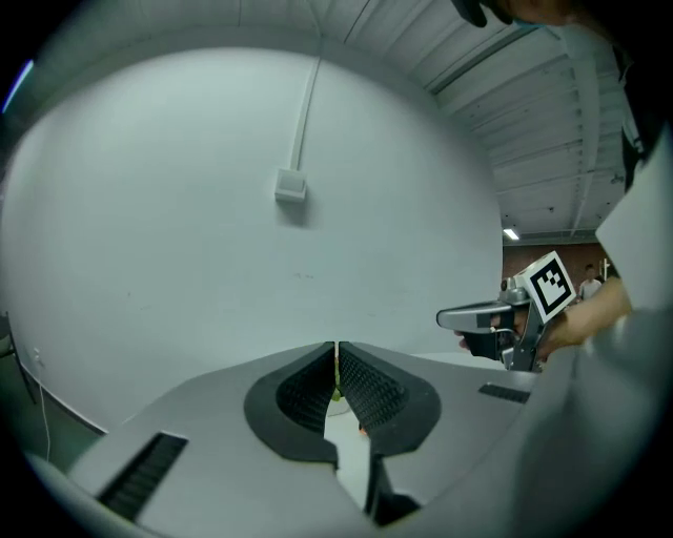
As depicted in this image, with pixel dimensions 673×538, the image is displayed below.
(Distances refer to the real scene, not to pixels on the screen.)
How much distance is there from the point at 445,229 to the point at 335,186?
64.0cm

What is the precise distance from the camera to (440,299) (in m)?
0.74

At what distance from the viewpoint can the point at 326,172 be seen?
1.614 feet

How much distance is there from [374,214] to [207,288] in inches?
23.62

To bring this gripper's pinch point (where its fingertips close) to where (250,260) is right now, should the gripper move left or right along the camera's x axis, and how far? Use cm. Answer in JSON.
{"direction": "left", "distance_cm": 25.2}

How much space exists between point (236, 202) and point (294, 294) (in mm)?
325

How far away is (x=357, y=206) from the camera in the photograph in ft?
1.77

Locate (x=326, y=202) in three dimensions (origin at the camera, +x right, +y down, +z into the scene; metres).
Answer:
(-0.033, -0.215, 0.497)

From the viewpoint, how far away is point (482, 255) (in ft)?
3.15

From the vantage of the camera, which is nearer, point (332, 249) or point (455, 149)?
point (332, 249)

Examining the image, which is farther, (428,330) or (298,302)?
(428,330)

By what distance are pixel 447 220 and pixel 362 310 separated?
0.70m

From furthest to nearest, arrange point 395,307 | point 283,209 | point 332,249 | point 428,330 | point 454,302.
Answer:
point 454,302 → point 428,330 → point 395,307 → point 332,249 → point 283,209

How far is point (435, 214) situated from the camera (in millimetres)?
715

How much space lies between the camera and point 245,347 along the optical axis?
416mm

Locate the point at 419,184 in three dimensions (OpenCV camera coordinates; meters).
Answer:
(0.397, -0.403, 0.666)

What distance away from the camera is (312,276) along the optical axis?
0.49 meters

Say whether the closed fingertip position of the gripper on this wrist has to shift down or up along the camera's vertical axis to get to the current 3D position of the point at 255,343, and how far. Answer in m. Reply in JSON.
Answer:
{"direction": "down", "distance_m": 0.178}

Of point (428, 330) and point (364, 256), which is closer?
point (364, 256)

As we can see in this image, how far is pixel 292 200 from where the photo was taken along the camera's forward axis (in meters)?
0.44

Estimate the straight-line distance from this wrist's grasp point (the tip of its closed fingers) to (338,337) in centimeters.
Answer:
46.2

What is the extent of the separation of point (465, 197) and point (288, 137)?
113.0cm

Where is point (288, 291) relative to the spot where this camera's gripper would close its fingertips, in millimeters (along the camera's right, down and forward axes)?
(-152, 19, 353)

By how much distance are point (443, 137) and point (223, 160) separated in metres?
1.29

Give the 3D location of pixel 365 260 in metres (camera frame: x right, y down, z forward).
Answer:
(0.102, -0.027, 0.559)

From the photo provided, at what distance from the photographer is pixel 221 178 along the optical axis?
0.37m

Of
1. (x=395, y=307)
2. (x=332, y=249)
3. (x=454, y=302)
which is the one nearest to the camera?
(x=332, y=249)
